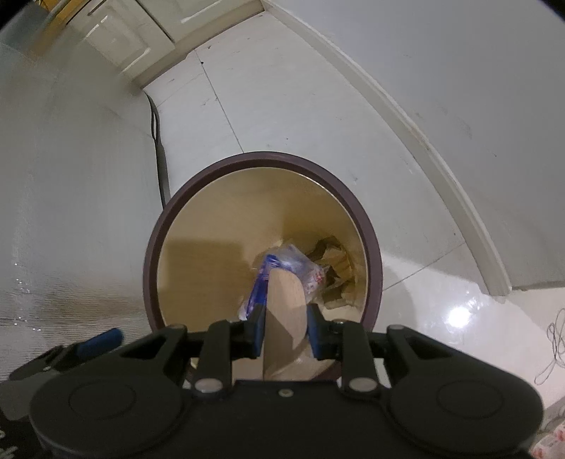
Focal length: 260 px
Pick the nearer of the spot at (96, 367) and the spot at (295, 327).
spot at (96, 367)

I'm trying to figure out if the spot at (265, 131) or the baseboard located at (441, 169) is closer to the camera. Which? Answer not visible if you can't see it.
baseboard located at (441, 169)

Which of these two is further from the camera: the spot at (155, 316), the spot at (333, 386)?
spot at (155, 316)

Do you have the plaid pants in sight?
No

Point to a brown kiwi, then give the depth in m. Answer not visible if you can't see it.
not visible

